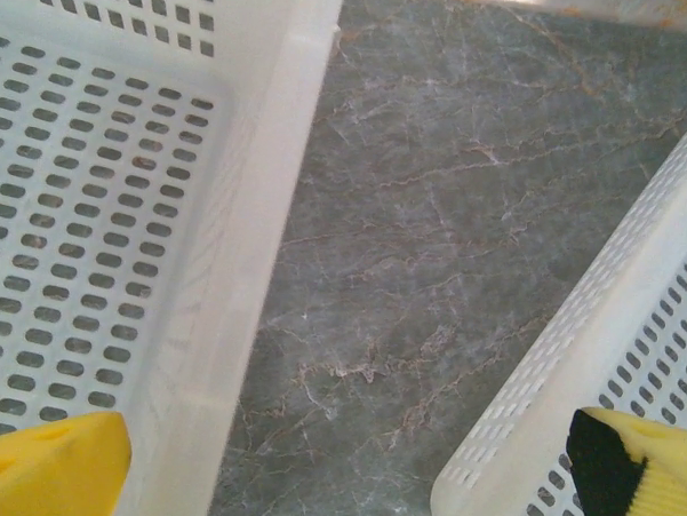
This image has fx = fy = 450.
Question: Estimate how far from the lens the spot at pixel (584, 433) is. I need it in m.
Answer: 0.087 m

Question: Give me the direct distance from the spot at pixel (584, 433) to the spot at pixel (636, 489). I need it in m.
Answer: 0.015 m

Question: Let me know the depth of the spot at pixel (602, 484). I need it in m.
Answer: 0.082 m

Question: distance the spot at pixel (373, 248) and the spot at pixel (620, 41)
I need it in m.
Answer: 0.220 m

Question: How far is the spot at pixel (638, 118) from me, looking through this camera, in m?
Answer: 0.276 m

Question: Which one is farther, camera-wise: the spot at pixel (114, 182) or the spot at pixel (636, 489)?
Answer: the spot at pixel (114, 182)

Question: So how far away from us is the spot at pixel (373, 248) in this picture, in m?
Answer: 0.220 m

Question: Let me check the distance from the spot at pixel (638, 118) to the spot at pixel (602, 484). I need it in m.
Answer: 0.268 m

